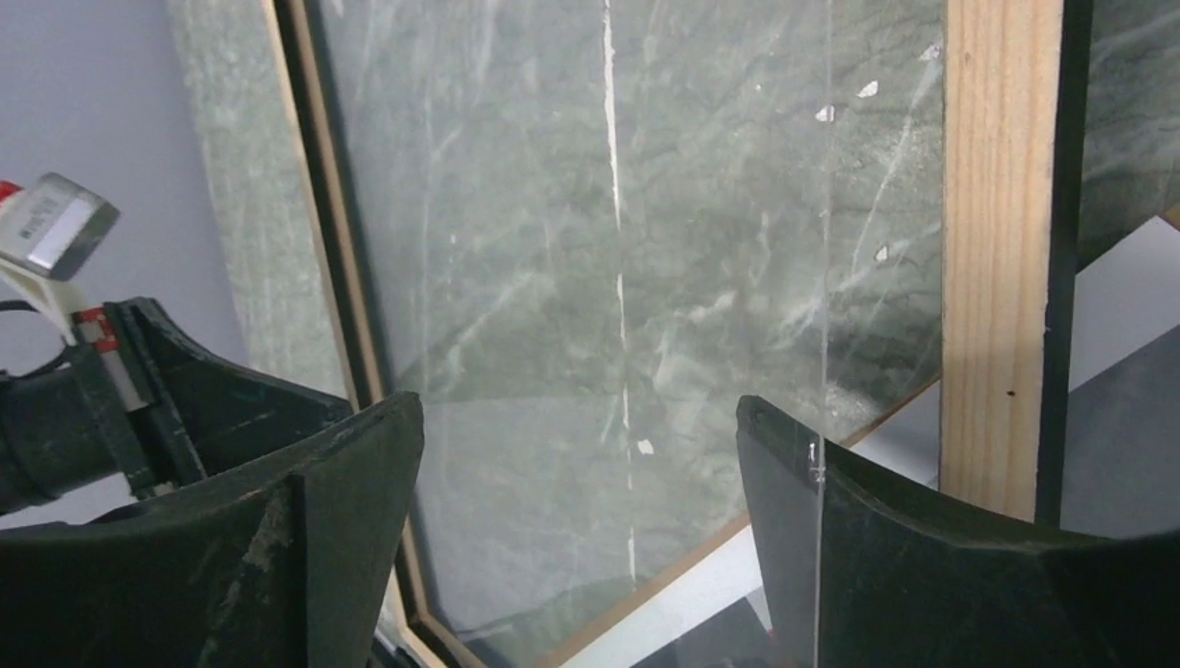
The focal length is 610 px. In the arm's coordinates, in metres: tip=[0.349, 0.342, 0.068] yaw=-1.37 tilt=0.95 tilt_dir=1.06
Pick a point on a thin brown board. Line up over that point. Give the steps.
Thin brown board: at (1017, 41)
Going straight down, the gripper lands at: (709, 357)
Gap right in the image ≈ 0.074 m
Gap up in the image ≈ 0.077 m
Image right, in the arm's axes = (cos(yaw), sin(yaw)) = (cos(-1.37), sin(-1.37)) = (0.199, -0.980)
Image up, in the arm's axes = (-sin(yaw), cos(yaw)) = (0.980, 0.199)
Move = gap right × image right + gap up × image up = 0.074 × (0.199, -0.980) + 0.077 × (0.980, 0.199) = (0.090, -0.057) m
Target = tip + move = (0.349, 0.342) + (0.090, -0.057) = (0.439, 0.285) m
Length of the move = √(0.090² + (-0.057)²) = 0.107 m
Already lined up (within 0.02 m)? 0.107 ≥ 0.02, so no
